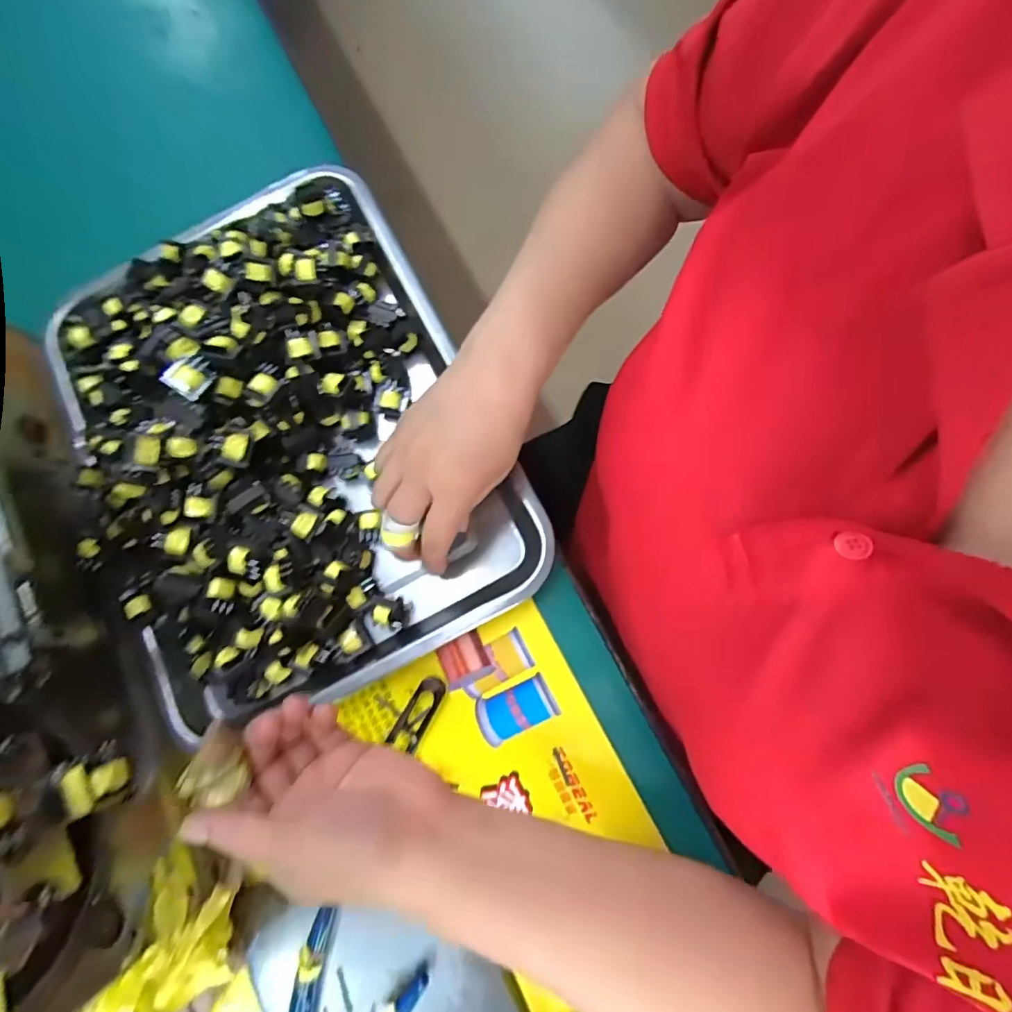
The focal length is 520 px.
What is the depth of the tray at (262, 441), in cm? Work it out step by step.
Edges: (161, 242), (388, 675)
True size ≈ 34.2 cm
Size in pixels = √((388 - 161)² + (675 - 242)²) = 489 px
Distance from the camera = focal length × true size / size in pixels = 520 × 34.2 / 489 = 36.4 cm
